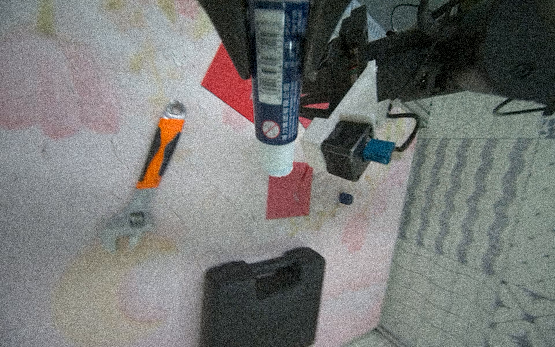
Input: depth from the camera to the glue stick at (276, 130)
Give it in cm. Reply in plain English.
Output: From the lens, the glue stick at (276, 130) is about 9.8 centimetres away.
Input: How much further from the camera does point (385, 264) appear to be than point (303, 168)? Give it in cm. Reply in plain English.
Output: From the camera, point (385, 264) is more distant than point (303, 168) by 26.3 centimetres.
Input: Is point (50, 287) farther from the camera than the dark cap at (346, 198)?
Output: No.
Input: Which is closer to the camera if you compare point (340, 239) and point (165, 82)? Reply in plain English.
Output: Of point (340, 239) and point (165, 82), the one in front from the camera's view is point (165, 82).
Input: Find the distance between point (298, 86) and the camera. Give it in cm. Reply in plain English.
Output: Measured from the camera, point (298, 86) is 8.9 centimetres away.
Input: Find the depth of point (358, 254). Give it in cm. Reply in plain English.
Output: In this image, the depth of point (358, 254) is roughly 57.4 centimetres.
